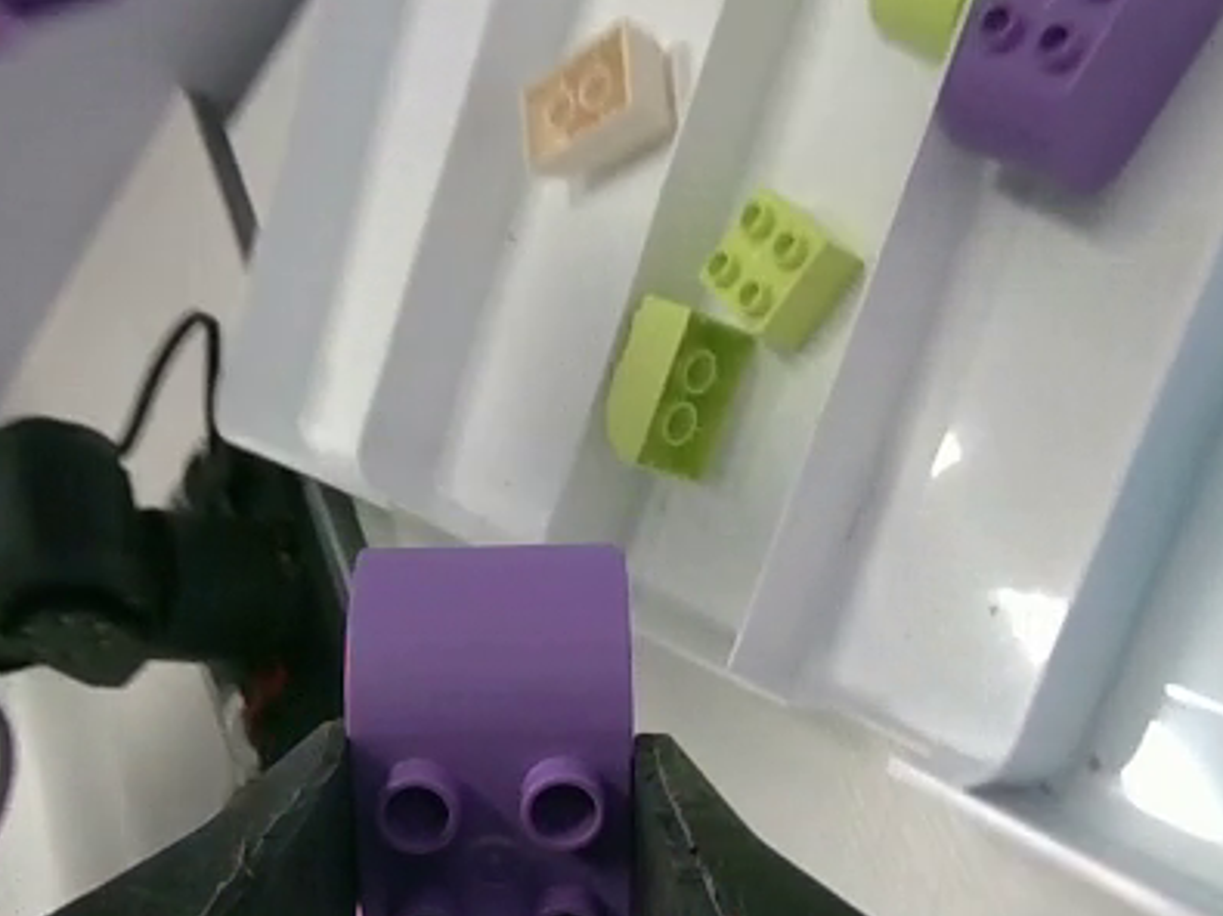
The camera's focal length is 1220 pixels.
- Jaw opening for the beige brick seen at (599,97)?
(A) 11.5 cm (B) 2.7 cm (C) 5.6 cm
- C
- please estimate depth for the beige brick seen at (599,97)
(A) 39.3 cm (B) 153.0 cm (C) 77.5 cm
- A
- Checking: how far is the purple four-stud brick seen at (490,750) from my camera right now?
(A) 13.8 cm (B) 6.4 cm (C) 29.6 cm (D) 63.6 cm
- A
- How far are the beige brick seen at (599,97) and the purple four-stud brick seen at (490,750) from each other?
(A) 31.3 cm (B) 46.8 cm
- A
